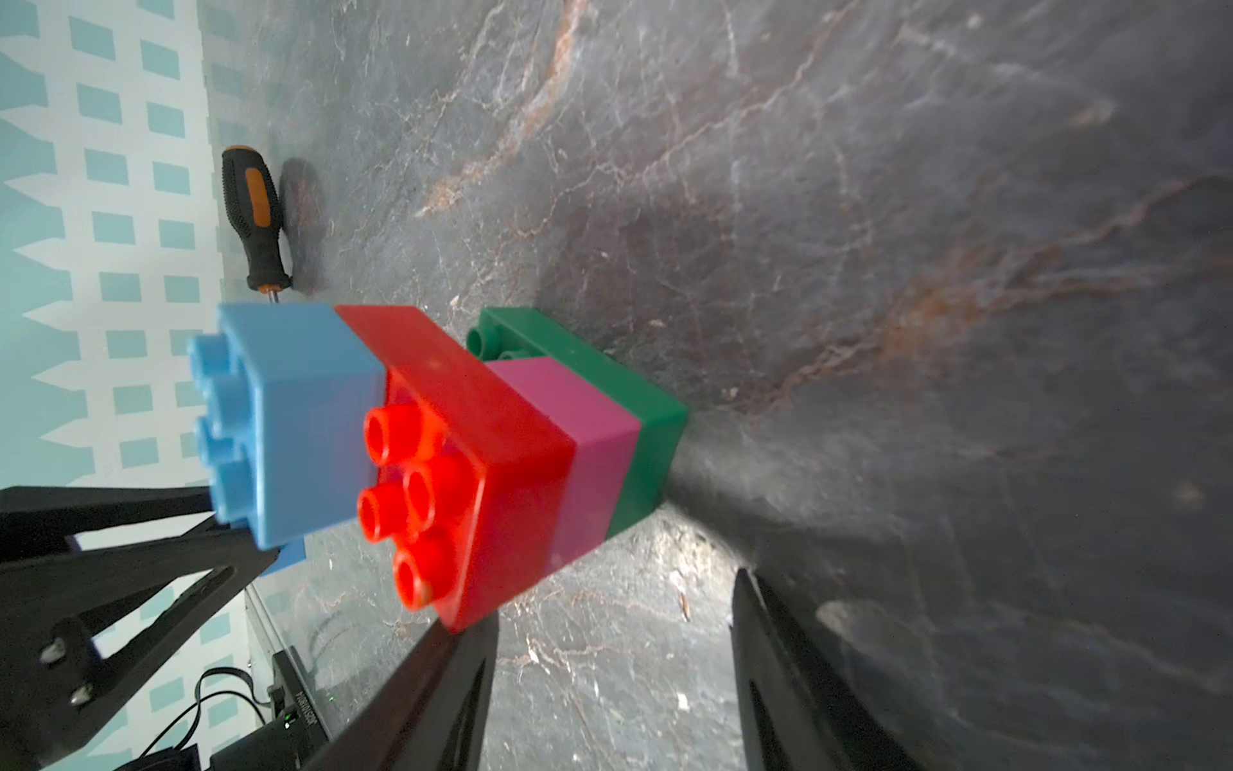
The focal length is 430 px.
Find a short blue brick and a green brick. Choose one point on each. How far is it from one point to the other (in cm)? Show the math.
Short blue brick: at (289, 376), depth ≈ 6.9 cm
Green brick: at (515, 333), depth ≈ 11.6 cm
Offset in the image plane ≈ 2.9 cm
Depth offset = 11.6 - 6.9 = 4.7 cm
Distance = √(offset in the image plane² + depth offset²) = √(2.9² + 4.7²) = 5.5 cm
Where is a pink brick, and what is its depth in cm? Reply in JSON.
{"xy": [584, 413], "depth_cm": 8.7}
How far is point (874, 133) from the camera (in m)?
0.075
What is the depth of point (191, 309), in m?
0.527
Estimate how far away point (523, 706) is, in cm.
16.3
